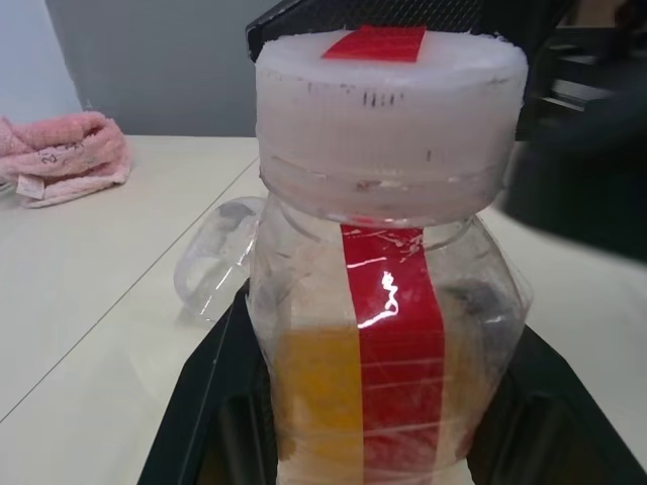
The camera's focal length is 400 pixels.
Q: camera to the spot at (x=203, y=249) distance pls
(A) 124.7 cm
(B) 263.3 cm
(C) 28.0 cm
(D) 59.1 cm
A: C
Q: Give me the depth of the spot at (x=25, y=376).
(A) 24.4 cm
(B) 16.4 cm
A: A
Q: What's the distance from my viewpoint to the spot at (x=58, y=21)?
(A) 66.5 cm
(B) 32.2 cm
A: A
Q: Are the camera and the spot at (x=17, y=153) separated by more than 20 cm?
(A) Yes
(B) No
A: A
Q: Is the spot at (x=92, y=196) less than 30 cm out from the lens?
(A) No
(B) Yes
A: A
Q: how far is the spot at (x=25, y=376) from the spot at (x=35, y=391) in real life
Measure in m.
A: 0.018 m
